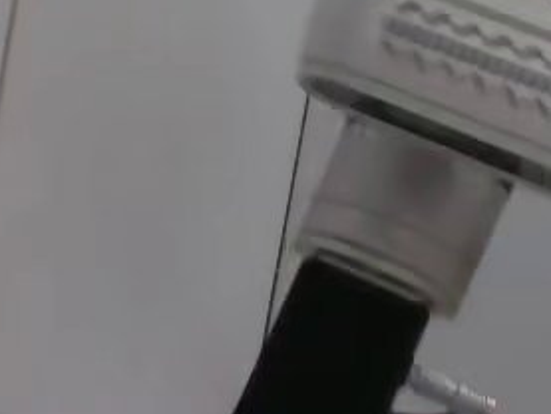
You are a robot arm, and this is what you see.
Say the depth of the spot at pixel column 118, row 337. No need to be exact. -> 82 centimetres.
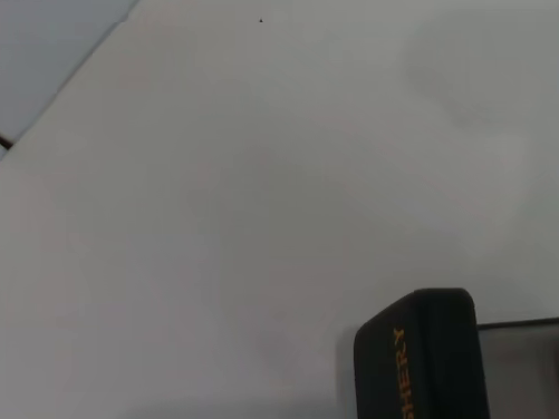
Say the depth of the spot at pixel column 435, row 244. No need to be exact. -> 28 centimetres.
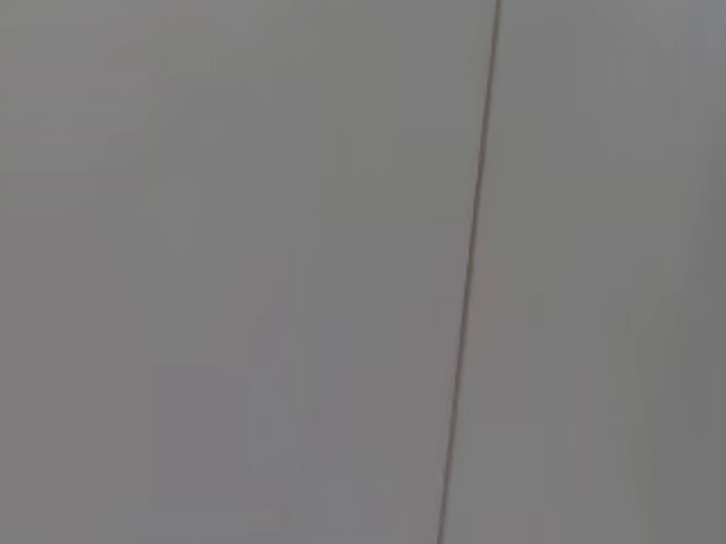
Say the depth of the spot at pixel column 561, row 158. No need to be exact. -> 74 centimetres.
